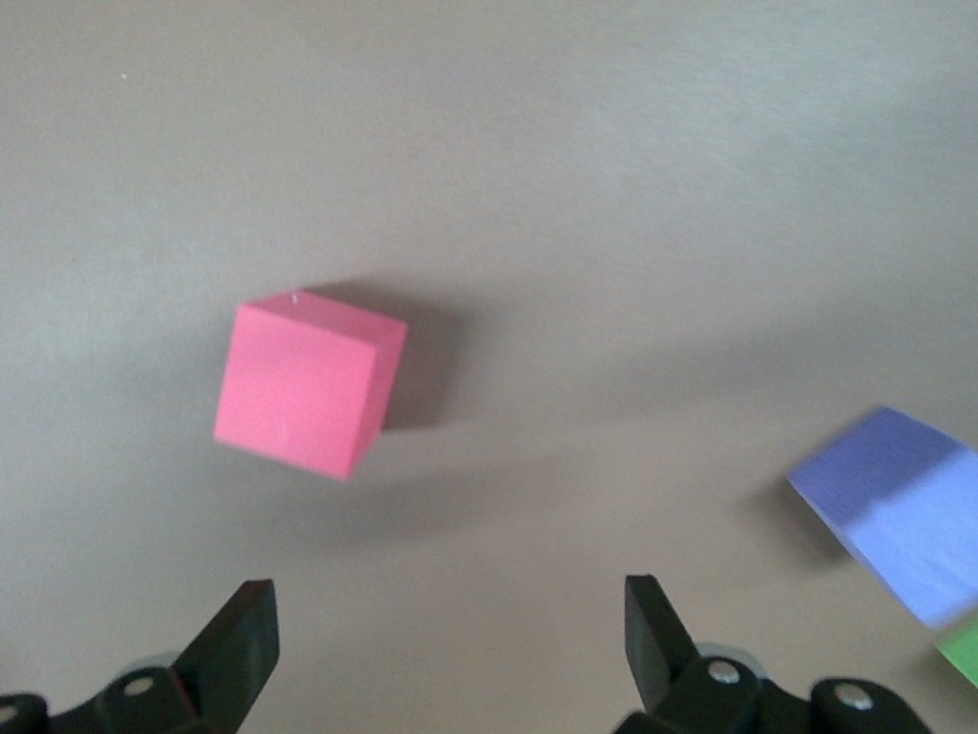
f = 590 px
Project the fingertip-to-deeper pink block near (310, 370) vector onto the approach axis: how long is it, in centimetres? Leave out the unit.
7.8
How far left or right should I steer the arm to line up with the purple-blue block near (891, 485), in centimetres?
17.6 to the right
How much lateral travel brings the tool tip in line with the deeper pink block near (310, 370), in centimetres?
6.1 to the left
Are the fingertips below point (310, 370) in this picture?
yes
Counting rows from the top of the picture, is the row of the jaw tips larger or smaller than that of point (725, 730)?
smaller
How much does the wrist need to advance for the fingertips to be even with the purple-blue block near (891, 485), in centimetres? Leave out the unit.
7.6
